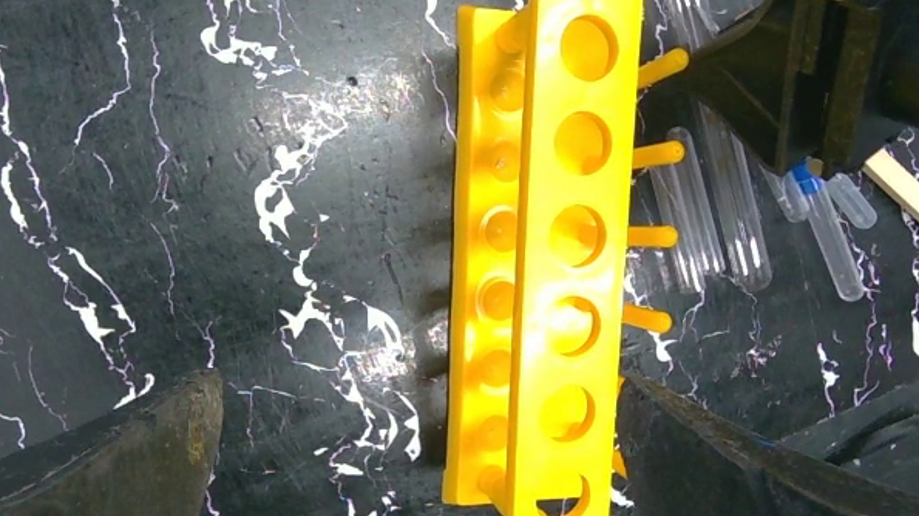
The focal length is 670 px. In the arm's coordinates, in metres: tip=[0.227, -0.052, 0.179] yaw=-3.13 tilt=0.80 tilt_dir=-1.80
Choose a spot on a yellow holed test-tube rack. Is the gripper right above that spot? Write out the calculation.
Yellow holed test-tube rack: at (550, 56)
Spot straight below the gripper: (335, 305)
Offset right in the image ≈ 0.063 m
Offset up in the image ≈ 0.092 m
Image right, in the arm's axes = (cos(yaw), sin(yaw)) = (cos(-3.13), sin(-3.13)) = (-1.000, -0.012)
Image up, in the arm's axes = (-sin(yaw), cos(yaw)) = (0.012, -1.000)
Move = offset right * image right + offset up * image up = 0.063 * (-1.000, -0.012) + 0.092 * (0.012, -1.000) = (-0.062, -0.093) m
Target = tip + move = (0.227, -0.052) + (-0.062, -0.093) = (0.165, -0.145) m
Length of the move = sqrt((-0.062)^2 + (-0.093)^2) = 0.112 m
Lined up (within 0.02 m)? 0.112 >= 0.02, so no
